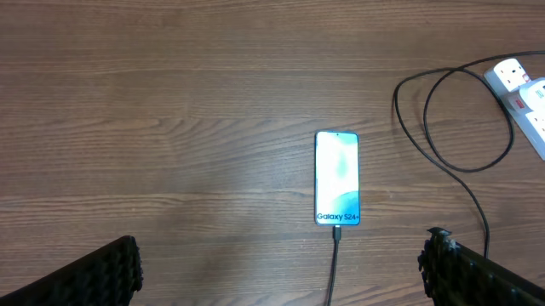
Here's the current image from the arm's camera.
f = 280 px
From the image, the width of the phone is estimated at 7 cm.
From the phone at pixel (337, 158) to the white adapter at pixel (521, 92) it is 35 cm.
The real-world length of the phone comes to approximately 16 cm.
